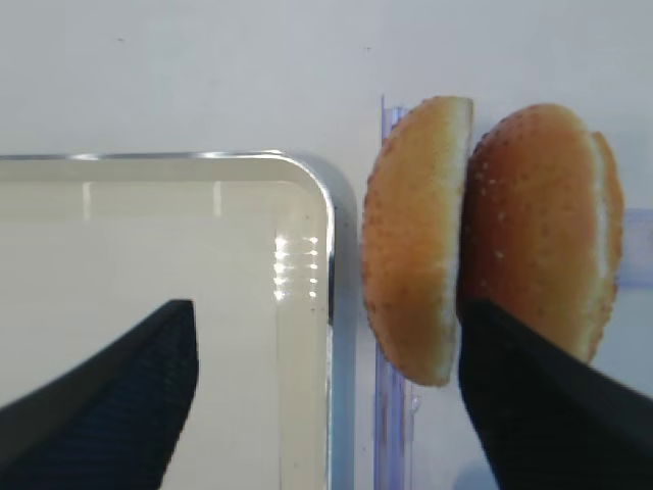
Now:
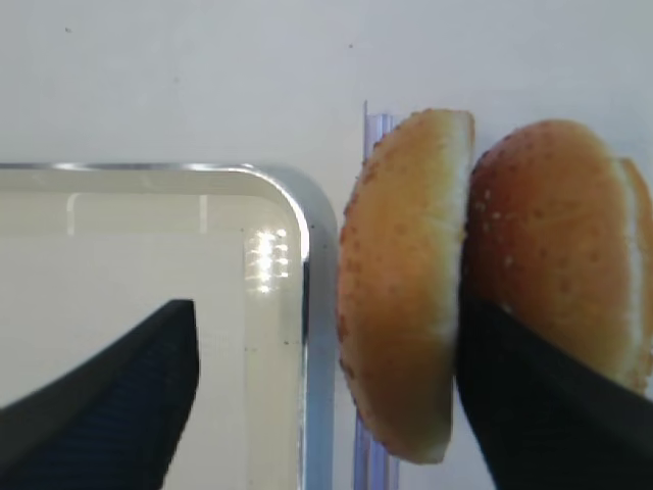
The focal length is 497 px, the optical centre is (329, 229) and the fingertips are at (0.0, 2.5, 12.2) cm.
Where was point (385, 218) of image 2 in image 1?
[400, 180]
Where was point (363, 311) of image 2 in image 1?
[383, 255]
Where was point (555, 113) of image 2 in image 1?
[544, 99]
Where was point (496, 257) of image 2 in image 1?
[491, 214]
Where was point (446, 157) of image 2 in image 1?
[450, 131]
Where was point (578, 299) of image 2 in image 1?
[554, 241]
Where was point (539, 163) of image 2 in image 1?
[526, 138]
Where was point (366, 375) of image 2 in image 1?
[385, 306]
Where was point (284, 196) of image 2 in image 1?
[310, 178]
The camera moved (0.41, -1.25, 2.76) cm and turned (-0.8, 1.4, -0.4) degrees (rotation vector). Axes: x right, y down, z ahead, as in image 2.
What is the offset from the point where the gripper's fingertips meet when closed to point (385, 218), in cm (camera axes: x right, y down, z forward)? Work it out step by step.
In image 1: (400, 180)
Lens distortion: small
Corrected for the turn = (400, 180) rotated by (0.8, -1.4, 0.4) degrees = (388, 174)
Parallax in y = 174 - 218 = -44 px
Pixels from centre = 174 - 229 = -55 px
Depth = (focal length * move down - pixels from centre * move ahead) / parallax = (497 * (-1.25) - (-55) * 2.76) / (-44) = (-621.25 - (-151.8)) / (-44) = -469.45 / (-44) = 10.7 cm
Right of the camera = (x - centre x) * depth / focal length = (385 - 329) * 10.7 / 497 = 1.2 cm
Down from the camera = (y - centre y) * depth / focal length = (218 - 229) * 10.7 / 497 = -0.2 cm
Offset = (right, down, depth) - fingertips = (1.2, -0.2, 10.7) - (0.0, 2.5, 12.2) = (1.2, -2.7, -1.5) cm
Between the fingers? no
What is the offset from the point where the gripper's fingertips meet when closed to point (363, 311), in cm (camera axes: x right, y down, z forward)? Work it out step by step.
In image 1: (383, 255)
Lens distortion: small
Corrected for the turn = (383, 255) rotated by (0.8, -1.4, 0.4) degrees = (371, 248)
Parallax in y = 248 - 311 = -63 px
Pixels from centre = 248 - 229 = 19 px
Depth = (focal length * move down - pixels from centre * move ahead) / parallax = (497 * (-1.25) - 19 * 2.76) / (-63) = (-621.25 - 52.44) / (-63) = -673.69 / (-63) = 10.7 cm
Right of the camera = (x - centre x) * depth / focal length = (363 - 329) * 10.7 / 497 = 0.7 cm
Down from the camera = (y - centre y) * depth / focal length = (311 - 229) * 10.7 / 497 = 1.8 cm
Offset = (right, down, depth) - fingertips = (0.7, 1.8, 10.7) - (0.0, 2.5, 12.2) = (0.7, -0.7, -1.5) cm
Between the fingers? maybe
